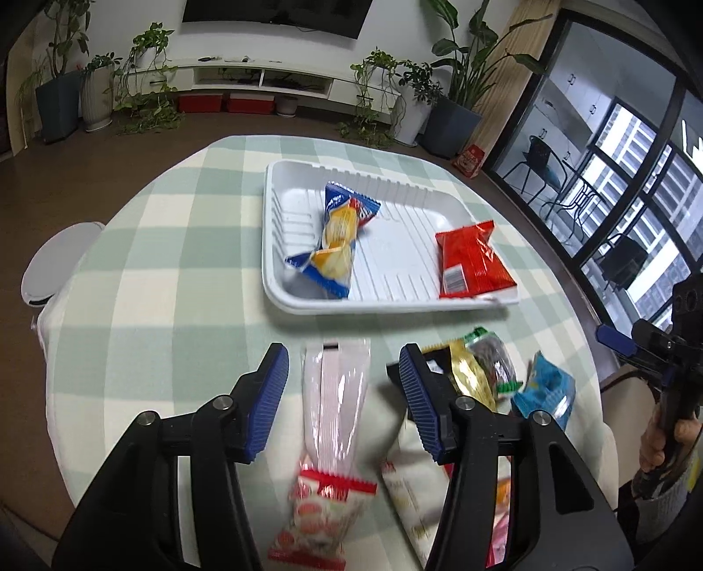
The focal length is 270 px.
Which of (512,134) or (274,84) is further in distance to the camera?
(512,134)

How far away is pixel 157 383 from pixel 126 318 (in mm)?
60

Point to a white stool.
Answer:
(57, 259)

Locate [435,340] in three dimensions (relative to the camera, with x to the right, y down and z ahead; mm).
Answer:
(84, 54, 238)

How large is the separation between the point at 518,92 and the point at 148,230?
3132 millimetres

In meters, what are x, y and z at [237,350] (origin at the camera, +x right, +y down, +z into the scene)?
(-0.076, 0.049, 0.177)

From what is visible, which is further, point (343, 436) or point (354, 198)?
point (354, 198)

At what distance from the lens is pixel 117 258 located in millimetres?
180

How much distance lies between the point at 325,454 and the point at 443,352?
10.6 centimetres

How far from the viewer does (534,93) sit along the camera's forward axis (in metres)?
1.830

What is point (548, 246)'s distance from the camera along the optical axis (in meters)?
2.076

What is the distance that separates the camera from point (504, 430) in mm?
64

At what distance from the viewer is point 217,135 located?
134.5 cm

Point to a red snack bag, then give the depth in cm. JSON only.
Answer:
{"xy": [472, 259], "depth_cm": 26.7}

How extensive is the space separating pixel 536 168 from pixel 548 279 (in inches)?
111.66

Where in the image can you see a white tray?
[281,246]

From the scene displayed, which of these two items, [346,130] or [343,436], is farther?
[346,130]

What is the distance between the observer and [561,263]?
197.2 cm

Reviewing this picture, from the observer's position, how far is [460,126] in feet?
6.550

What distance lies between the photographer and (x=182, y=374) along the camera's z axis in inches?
5.96
